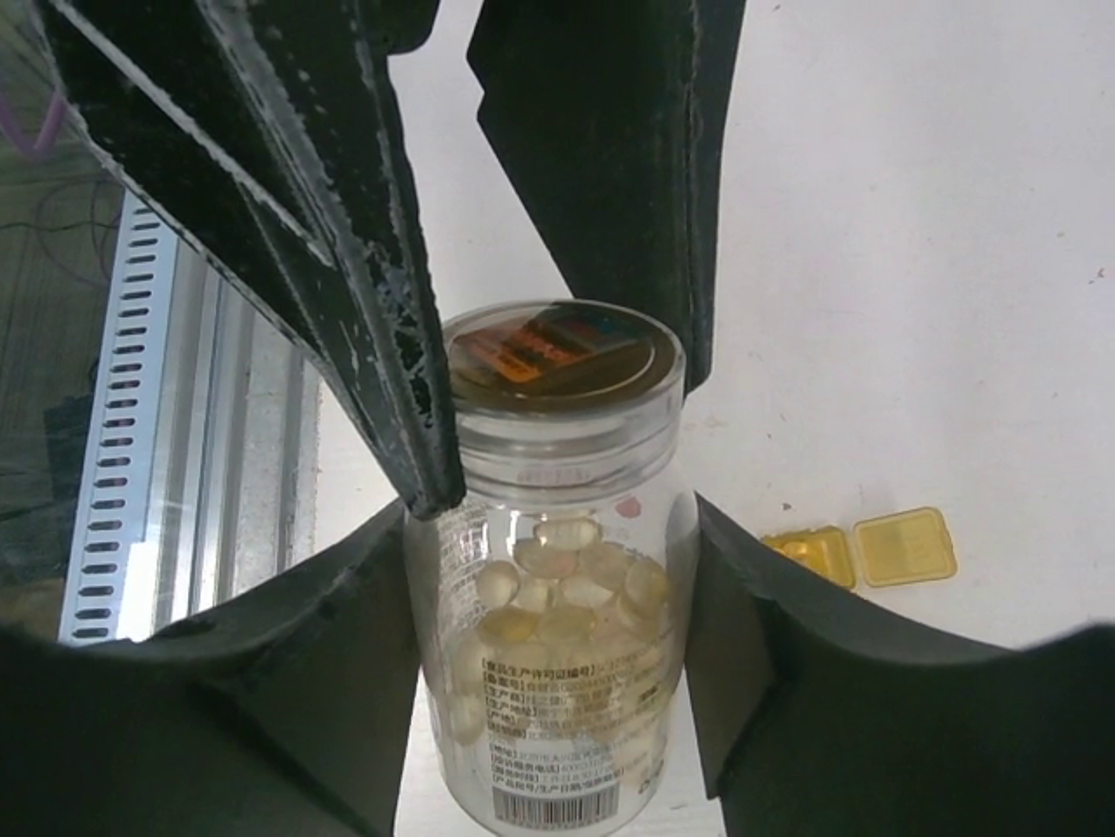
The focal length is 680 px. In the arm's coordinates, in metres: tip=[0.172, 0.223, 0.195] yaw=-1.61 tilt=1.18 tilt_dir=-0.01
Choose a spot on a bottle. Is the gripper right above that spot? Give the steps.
Bottle: at (551, 585)
Where the gripper would land: (553, 503)
Error right in the image ~ 0.003 m
Error up in the image ~ -0.021 m
Image right, in the arm's axes = (cos(yaw), sin(yaw)) = (cos(-1.61), sin(-1.61)) = (-0.039, -0.999)
Image up, in the arm's axes = (-sin(yaw), cos(yaw)) = (0.999, -0.039)
Move = error right * image right + error up * image up = 0.003 * (-0.039, -0.999) + (-0.021) * (0.999, -0.039) = (-0.021, -0.002) m
Goal = tip + move = (0.172, 0.223) + (-0.021, -0.002) = (0.151, 0.221) m
Distance to move = sqrt((-0.021)**2 + (-0.002)**2) = 0.021 m
Lined up (within 0.02 m)? 0.021 >= 0.02, so no
